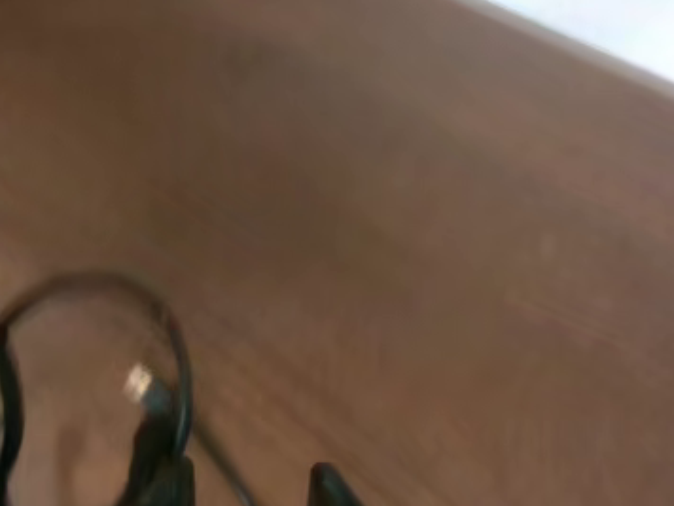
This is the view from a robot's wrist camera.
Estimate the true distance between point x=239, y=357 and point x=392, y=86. 261 millimetres
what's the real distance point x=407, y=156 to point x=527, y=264 116 millimetres
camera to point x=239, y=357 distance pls 373 millimetres
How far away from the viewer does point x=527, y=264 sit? 428 millimetres
